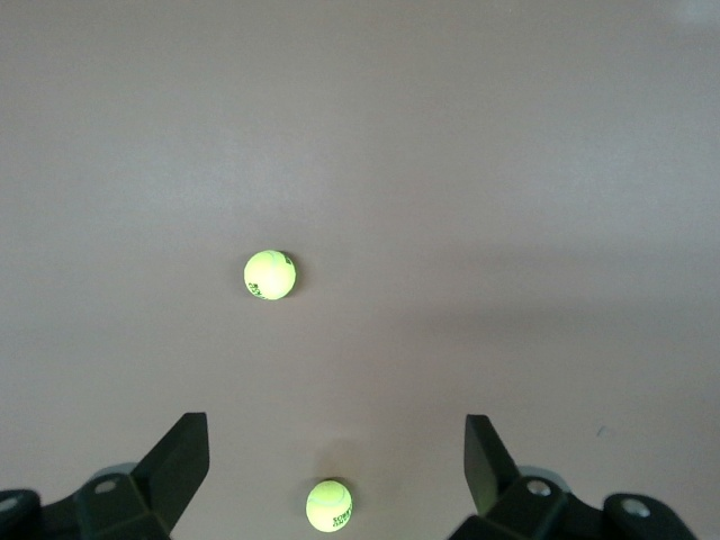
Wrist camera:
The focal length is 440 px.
Operator: What's the camera's distance to pixel 147,235? (Unit: mm)
Robot: 629 millimetres.
Operator: Pixel 226,190 — depth? (Unit: mm)
Robot: 618 millimetres.
Operator: Now find how far pixel 638,374 is from pixel 147,235. (Unit: mm)
Robot: 752 millimetres.
Operator: Compare the depth of pixel 475,466 and pixel 43,72. Which is farther?
Robot: Pixel 43,72.
